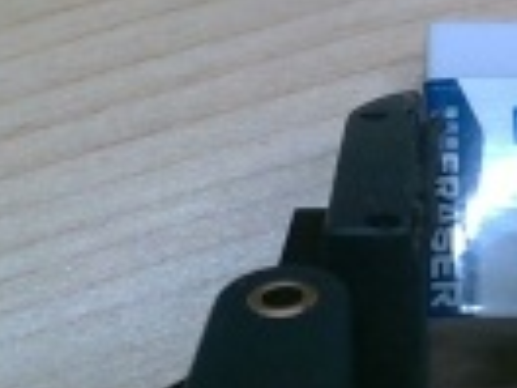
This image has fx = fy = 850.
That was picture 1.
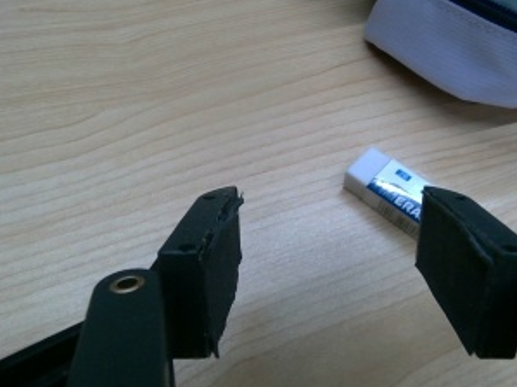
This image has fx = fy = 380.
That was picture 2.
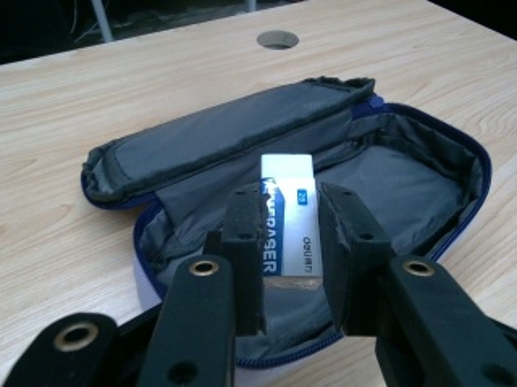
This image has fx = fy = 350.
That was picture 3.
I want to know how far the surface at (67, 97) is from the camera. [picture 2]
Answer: 0.180 meters.
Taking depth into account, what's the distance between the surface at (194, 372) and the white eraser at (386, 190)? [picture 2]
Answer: 0.087 meters.
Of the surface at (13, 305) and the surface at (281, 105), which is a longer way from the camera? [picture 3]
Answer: The surface at (281, 105).
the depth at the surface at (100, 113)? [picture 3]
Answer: 0.316 meters.
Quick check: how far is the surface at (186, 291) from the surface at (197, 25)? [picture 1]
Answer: 0.043 meters.
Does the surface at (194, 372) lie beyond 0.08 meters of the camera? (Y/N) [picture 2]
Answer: Y.
